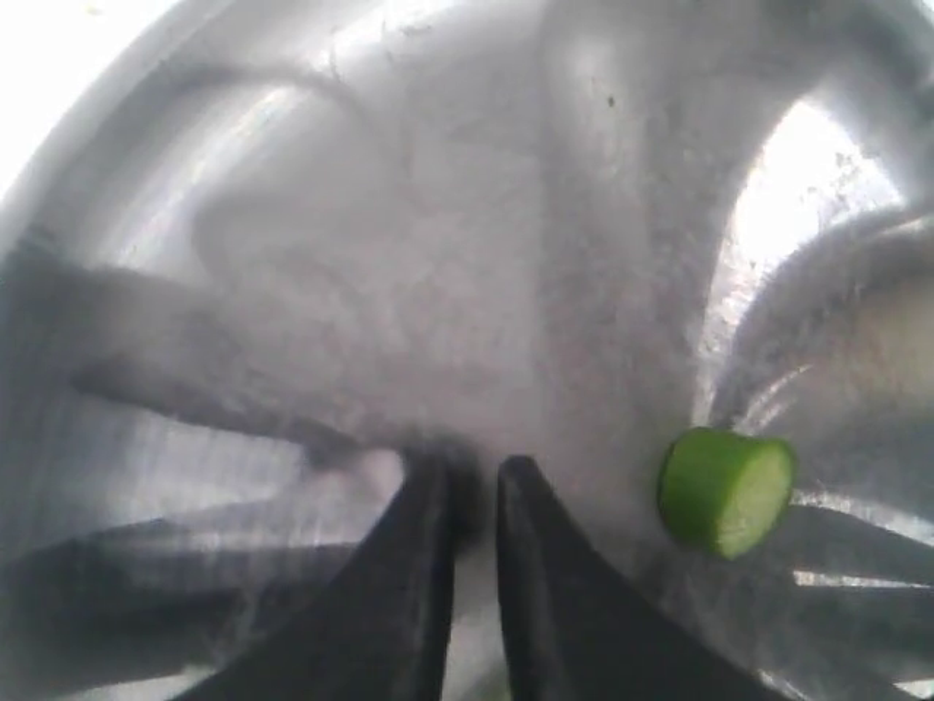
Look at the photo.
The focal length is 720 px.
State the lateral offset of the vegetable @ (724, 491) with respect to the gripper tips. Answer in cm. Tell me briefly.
I'd say 4 centimeters to the right.
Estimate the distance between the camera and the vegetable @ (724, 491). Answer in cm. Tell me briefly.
I'd say 13 centimeters.
